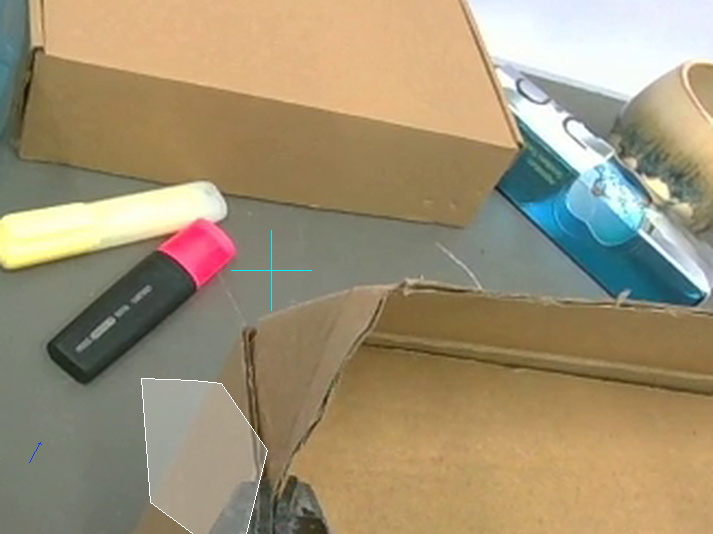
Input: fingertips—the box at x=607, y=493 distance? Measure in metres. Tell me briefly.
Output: Distance from the claw tips to the box at x=607, y=493 is estimated at 0.08 metres.
